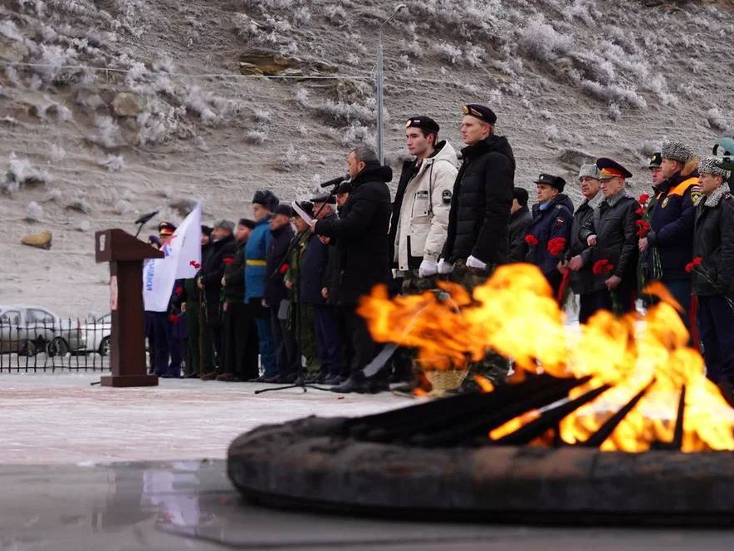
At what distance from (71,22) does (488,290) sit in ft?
166

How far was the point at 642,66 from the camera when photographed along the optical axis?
61.8 meters

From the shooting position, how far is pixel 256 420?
9.26m

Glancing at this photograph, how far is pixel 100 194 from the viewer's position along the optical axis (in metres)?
46.4

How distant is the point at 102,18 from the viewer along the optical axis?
57.0 meters

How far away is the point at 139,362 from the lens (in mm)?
15460

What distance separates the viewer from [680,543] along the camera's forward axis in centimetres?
404

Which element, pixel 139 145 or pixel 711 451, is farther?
pixel 139 145

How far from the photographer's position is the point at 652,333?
20.5 feet

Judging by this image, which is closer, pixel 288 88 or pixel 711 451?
pixel 711 451

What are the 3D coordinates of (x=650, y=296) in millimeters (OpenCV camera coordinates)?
(2235, 164, 12161)

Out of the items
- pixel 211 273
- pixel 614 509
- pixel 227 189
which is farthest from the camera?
pixel 227 189

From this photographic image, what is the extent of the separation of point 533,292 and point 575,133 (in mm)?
48677

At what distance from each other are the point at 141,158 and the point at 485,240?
1582 inches

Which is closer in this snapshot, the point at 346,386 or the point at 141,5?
the point at 346,386

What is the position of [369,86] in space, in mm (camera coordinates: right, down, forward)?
(105, -6785, 55800)

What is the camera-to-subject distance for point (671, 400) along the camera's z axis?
564 cm

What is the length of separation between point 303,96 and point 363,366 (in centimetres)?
4236

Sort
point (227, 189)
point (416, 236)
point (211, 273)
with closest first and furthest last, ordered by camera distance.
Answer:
point (416, 236), point (211, 273), point (227, 189)

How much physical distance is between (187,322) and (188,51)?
3867 centimetres

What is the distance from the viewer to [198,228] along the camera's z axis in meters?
18.1

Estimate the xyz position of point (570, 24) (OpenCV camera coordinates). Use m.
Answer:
(8.50, -10.50, 64.66)

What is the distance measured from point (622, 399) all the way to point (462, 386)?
14.9ft
